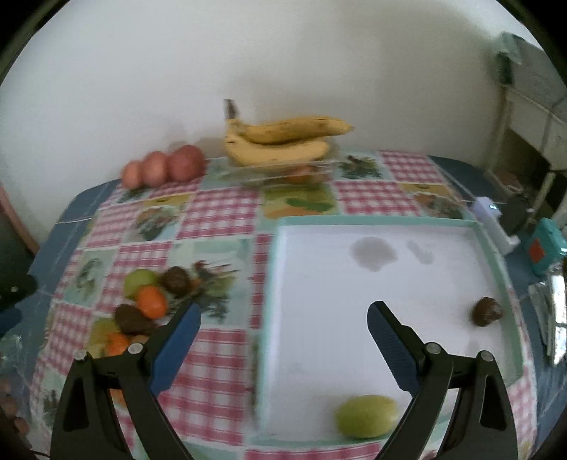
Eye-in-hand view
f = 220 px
The surface at (x=431, y=352) lies at a distance from the surface at (x=237, y=156) of about 318 mm.
Out of the surface at (x=444, y=234) and the surface at (x=431, y=352), closest to the camera is the surface at (x=431, y=352).
Taking the surface at (x=237, y=156) as the reference, the surface at (x=355, y=98) is farther away by 51 mm.
Along the camera's viewing axis, the surface at (x=275, y=89) is 349 mm out.
From the viewpoint of this photo, the surface at (x=409, y=76) is 291 mm away.
Relative to the camera, the surface at (x=216, y=368) sits at a depth of 180 mm.
